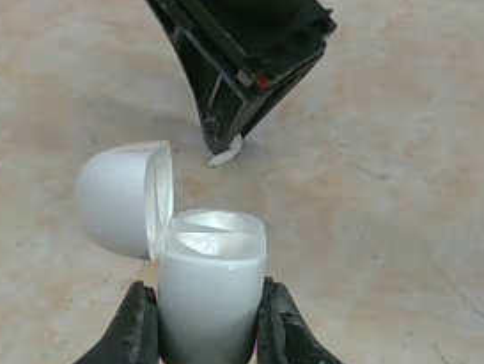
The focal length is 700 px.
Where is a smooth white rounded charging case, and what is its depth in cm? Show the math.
Position in the image: (210, 254)
Edges: (124, 146), (251, 354)
Apparent size = sqrt((251 - 124)^2 + (354 - 146)^2) = 244 px
Actual size ≈ 4.6 cm
Distance = focal length * actual size / apparent size = 700 * 4.6 / 244 = 13.2 cm
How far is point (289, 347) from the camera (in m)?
0.107
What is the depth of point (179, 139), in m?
0.465
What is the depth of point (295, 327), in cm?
11.6
